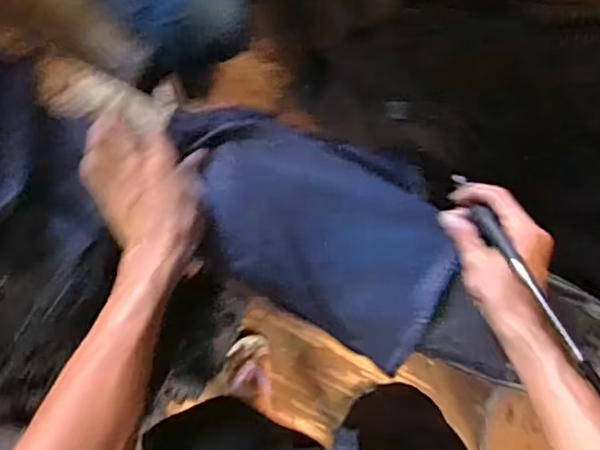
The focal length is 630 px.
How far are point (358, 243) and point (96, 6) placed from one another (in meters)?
0.395

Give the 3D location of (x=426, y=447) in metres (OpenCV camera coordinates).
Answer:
(0.203, 0.356, 1.015)

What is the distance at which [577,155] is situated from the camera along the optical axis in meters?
1.528

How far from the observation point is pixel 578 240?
1580 millimetres

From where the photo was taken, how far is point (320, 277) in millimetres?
625

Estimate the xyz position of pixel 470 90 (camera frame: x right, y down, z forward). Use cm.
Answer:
(40.0, -31.6, 148.2)

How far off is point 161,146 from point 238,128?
0.097 m

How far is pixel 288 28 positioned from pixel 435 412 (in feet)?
2.349

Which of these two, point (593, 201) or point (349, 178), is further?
point (593, 201)

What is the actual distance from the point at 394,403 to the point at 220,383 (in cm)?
58.6

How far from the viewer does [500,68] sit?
56.39 inches

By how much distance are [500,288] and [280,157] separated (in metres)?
0.248

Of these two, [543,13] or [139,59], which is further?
[543,13]

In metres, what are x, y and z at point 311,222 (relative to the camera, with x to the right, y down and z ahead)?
(0.012, -0.003, 0.628)

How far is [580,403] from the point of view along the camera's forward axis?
0.487m

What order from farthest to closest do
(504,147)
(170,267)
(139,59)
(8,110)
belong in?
1. (504,147)
2. (139,59)
3. (8,110)
4. (170,267)

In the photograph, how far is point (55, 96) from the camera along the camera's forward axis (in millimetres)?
656

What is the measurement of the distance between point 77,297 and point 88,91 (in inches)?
8.54

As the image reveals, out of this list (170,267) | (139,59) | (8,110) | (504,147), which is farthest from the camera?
(504,147)

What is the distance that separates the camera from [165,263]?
0.530m

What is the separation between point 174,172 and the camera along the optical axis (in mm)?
597

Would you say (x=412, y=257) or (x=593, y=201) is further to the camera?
(x=593, y=201)

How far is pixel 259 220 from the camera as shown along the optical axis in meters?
0.624
